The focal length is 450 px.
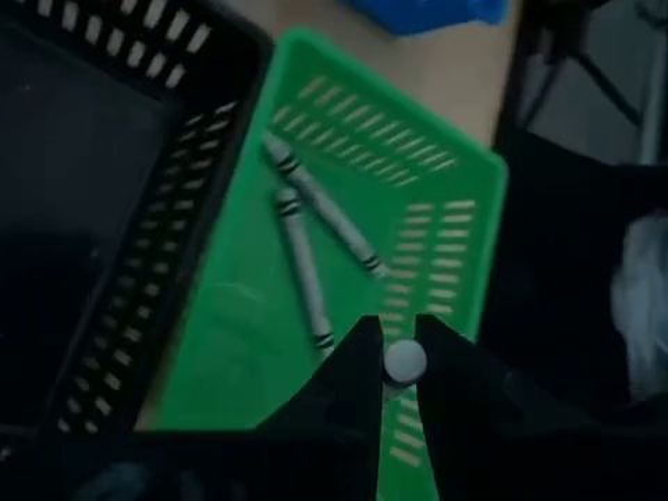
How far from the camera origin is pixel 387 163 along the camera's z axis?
20.6cm

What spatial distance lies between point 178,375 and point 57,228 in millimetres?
75

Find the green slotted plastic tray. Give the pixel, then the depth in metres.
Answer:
(459, 209), 0.203 metres

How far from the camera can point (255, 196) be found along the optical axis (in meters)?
0.19

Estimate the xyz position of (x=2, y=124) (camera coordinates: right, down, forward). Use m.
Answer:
(-0.107, -0.041, 0.150)

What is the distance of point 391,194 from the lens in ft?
0.75

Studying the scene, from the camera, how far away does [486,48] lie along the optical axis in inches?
10.76

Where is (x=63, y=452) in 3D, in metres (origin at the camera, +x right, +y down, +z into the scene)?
(-0.020, 0.015, 0.035)

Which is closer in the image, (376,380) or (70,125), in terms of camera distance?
(376,380)

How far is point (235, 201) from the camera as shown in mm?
132

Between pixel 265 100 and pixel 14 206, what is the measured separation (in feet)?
0.30

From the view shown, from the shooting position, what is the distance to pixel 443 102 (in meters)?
0.25

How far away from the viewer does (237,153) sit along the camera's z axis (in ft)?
0.44

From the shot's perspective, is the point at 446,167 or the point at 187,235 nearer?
the point at 187,235

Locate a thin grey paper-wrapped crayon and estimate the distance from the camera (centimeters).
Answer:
[404,361], 8.5 centimeters

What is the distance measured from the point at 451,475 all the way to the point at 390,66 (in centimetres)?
20.9

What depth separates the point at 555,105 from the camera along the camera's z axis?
11.60 inches

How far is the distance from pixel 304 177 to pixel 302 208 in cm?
1.5

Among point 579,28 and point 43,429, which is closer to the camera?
point 43,429
